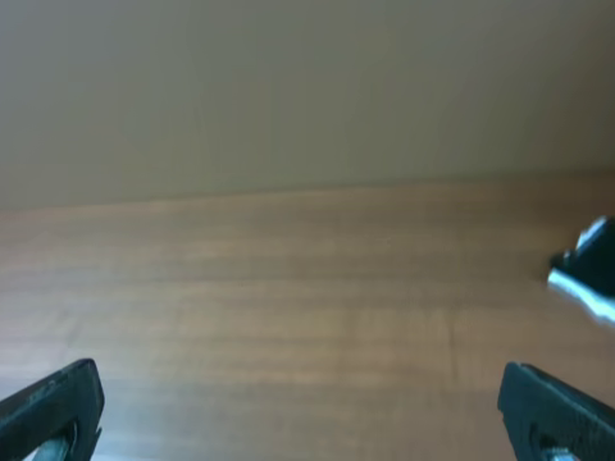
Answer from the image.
Report the depth value at point x=95, y=279. In cm, please. Number only. -> 58.7
Depth to point x=497, y=346, please. In cm, please. Number only. -> 40.6
Can you tell me which is farther away, point x=524, y=377 or point x=501, y=78? -> point x=501, y=78
What's the range from the camera to point x=581, y=108? In cm, please. Number only. -> 59.2
